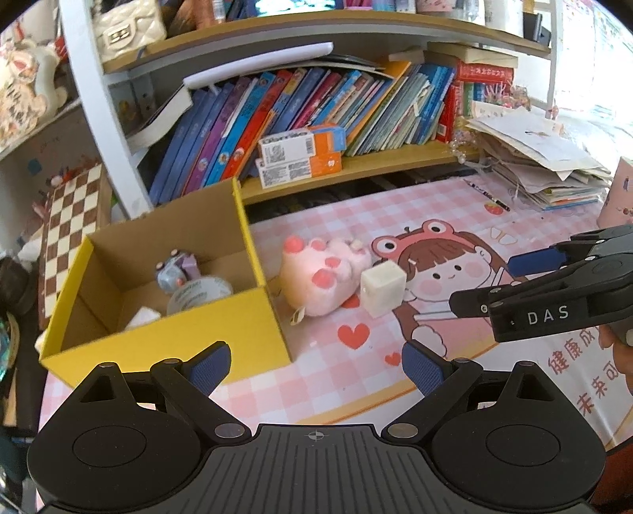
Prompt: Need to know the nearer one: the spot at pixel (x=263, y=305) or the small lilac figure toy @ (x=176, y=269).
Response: Should be the spot at pixel (x=263, y=305).

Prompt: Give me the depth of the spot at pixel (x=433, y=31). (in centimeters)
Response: I'd estimate 43 centimeters.

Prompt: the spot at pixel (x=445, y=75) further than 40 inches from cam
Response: nope

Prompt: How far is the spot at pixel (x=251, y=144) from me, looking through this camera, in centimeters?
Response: It's 48 centimeters away.

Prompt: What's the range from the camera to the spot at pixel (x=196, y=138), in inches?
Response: It's 18 inches away.

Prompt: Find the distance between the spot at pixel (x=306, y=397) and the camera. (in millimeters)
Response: Approximately 266 millimeters.

